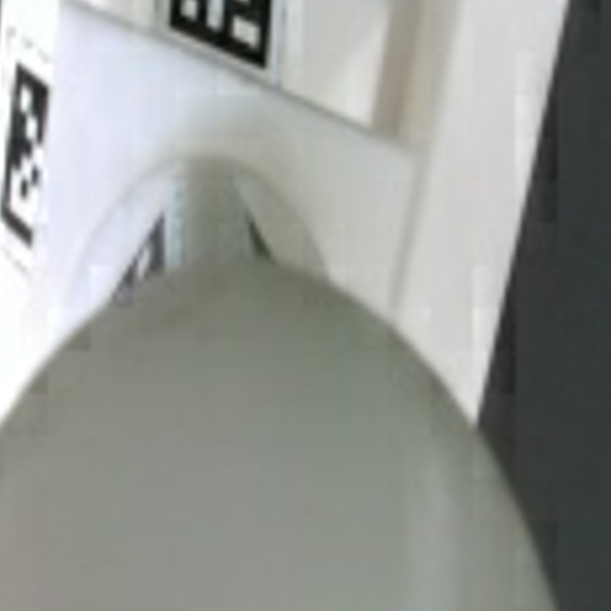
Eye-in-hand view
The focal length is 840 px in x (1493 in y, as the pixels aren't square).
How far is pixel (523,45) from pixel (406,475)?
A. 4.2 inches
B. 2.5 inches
A
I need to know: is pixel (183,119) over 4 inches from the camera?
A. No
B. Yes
B
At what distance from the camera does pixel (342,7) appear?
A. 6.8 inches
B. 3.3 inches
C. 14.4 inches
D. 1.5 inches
A
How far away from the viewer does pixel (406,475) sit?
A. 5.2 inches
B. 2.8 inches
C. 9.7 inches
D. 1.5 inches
B
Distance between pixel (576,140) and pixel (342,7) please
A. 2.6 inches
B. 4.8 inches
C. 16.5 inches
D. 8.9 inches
A
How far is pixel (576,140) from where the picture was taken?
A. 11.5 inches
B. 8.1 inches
B
